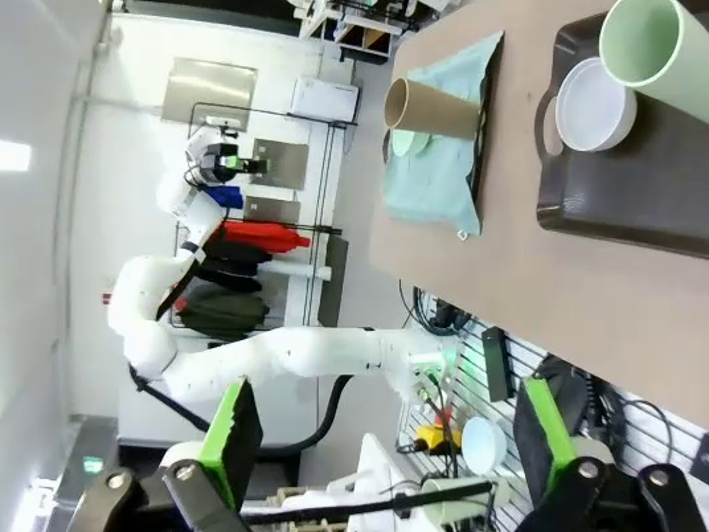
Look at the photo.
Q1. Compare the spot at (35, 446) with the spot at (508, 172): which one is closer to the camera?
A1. The spot at (508, 172).

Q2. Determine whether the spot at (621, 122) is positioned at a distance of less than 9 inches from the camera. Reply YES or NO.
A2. NO.

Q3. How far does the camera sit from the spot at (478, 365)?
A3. 38.9 inches.

